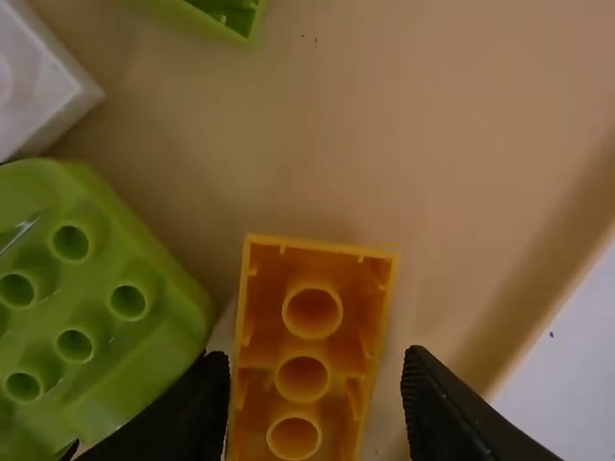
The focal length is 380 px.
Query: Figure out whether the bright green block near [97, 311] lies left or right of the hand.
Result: Left
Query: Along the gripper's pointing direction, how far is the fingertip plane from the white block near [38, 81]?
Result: 1.2 cm
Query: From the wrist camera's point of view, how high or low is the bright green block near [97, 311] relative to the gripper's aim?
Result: Up by 2.6 cm
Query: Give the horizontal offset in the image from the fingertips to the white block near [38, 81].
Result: Left by 5.7 cm
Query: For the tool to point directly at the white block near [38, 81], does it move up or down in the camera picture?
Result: Up
